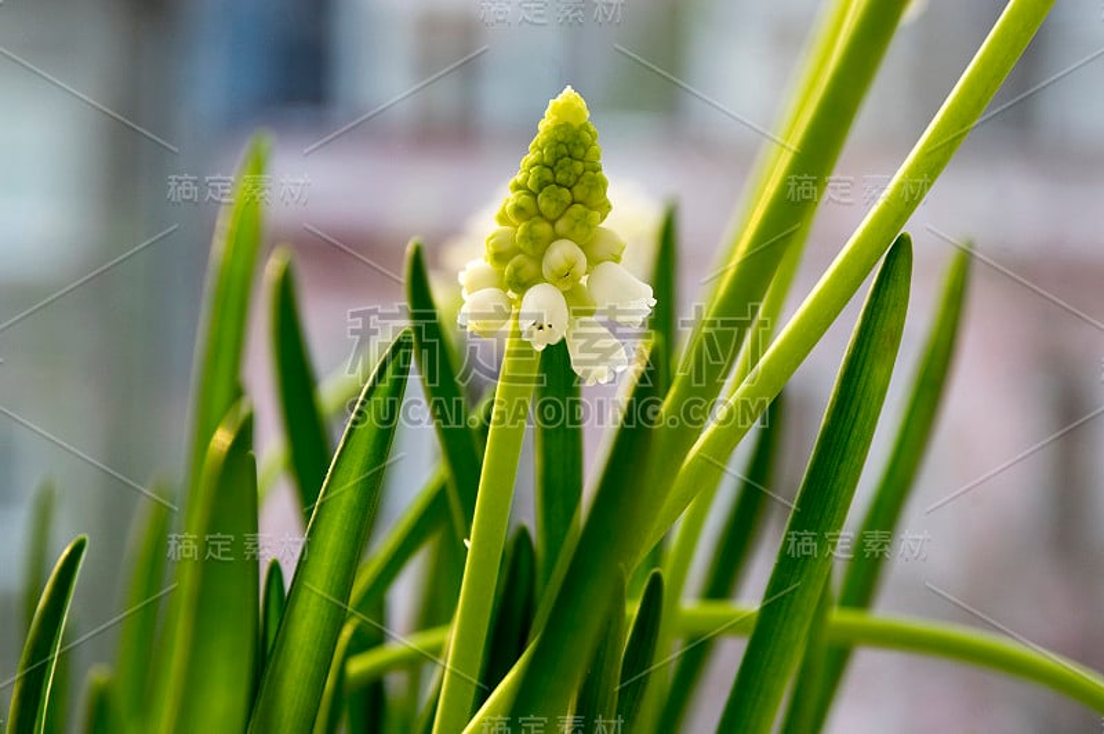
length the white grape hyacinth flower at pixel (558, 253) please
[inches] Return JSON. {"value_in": 0.9}
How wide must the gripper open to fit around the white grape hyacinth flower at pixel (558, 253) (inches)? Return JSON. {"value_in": 0.6}
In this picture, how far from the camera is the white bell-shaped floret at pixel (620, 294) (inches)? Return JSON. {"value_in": 5.2}
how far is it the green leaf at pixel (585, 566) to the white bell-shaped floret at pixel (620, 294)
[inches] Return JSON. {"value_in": 0.9}
